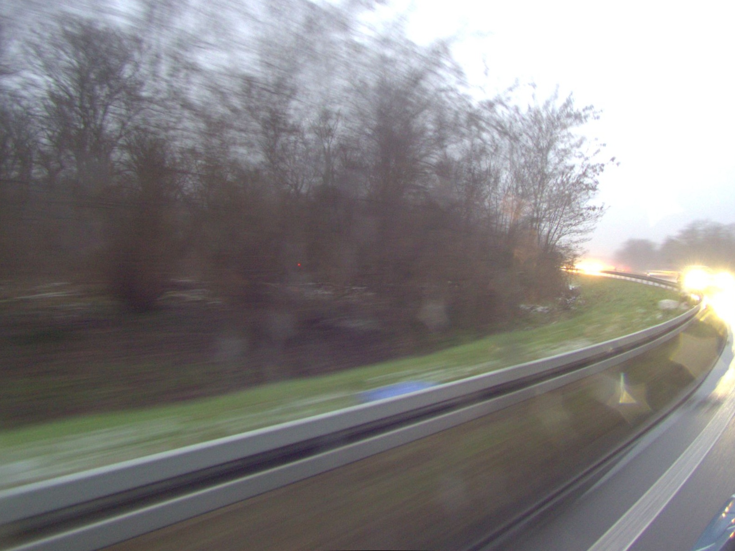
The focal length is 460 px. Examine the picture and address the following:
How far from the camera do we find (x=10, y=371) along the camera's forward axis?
7.65 m

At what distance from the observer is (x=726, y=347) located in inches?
347

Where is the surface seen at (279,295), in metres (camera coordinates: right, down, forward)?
(-2.12, 0.45, 11.03)

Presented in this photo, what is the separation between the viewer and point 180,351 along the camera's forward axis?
9251 mm

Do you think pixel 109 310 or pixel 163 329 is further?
pixel 109 310

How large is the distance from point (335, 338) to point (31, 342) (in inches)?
239

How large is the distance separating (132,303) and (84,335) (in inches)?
77.3

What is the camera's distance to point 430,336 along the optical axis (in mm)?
13175

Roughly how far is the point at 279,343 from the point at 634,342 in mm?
7112

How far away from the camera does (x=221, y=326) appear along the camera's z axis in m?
11.2

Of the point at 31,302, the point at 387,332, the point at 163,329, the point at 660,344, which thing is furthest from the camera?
the point at 31,302

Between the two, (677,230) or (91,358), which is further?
(677,230)

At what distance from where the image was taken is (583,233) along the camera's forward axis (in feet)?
103

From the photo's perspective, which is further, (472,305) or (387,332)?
(472,305)

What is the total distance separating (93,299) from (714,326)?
60.6ft

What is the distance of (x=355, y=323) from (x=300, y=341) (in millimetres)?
1709

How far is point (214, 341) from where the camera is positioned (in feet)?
32.9

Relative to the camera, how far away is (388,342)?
1226 cm

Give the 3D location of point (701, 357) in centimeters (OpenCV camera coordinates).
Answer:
(548, 129, 732)

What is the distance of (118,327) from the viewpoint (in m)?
10.8

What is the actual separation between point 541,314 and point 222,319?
14.6 meters

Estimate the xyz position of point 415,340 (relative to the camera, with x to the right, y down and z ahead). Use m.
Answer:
(1.36, 1.72, 12.64)

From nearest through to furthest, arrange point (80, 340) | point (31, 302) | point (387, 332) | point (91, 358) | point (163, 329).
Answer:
point (91, 358) < point (80, 340) < point (163, 329) < point (387, 332) < point (31, 302)
